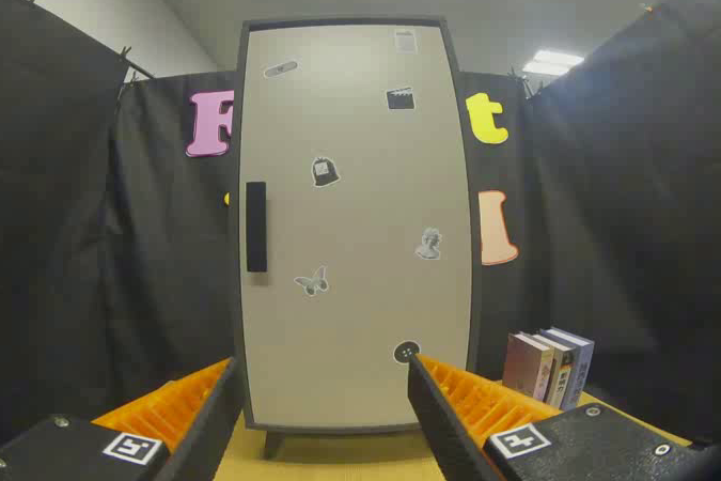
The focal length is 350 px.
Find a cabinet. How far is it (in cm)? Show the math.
Pixel: (354, 227)
Endpoints: (238, 227), (474, 224)
Size in the image = √((474 - 238)² + (227 - 224)²) = 236 px
Actual size ≈ 33.8 cm
Distance from the camera = focal length · actual size / size in the image = 350 · 33.8 / 236 = 50.1 cm
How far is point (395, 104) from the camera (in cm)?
49.3
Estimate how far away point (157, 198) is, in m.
1.270
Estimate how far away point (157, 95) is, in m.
1.374
